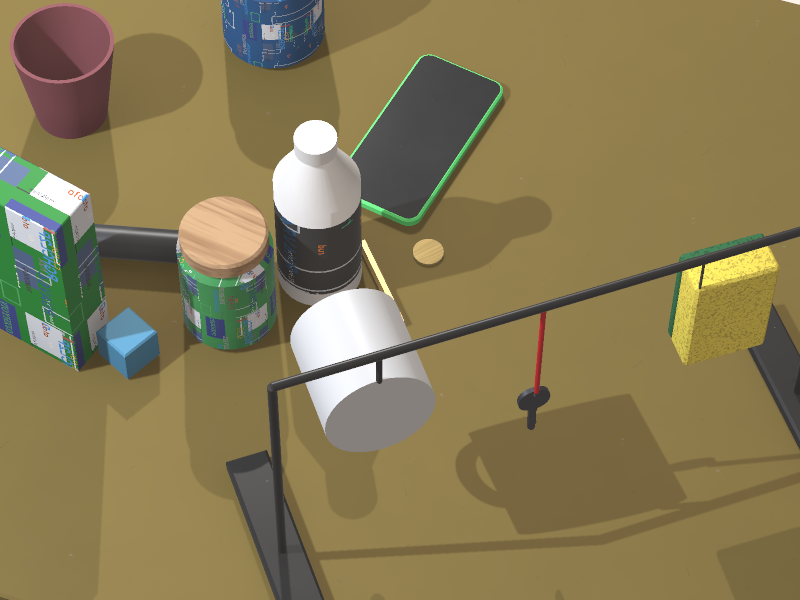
1. distance from camera to the block at pixel column 128, row 343? Give it in cm.
Approx. 189 cm
2. Find the distance between point column 386, row 204 and the camera. Give it in cm.
Approx. 199 cm
3. Can you tell how far the sponge at pixel column 723, row 303 is from the camera? Give it in cm.
Approx. 175 cm
4. What is the depth value of the cup at pixel column 65, row 67? Give it in cm.
Approx. 204 cm
5. Compare point column 413, row 82 with point column 325, row 350: which one is closer to the camera?
Point column 325, row 350
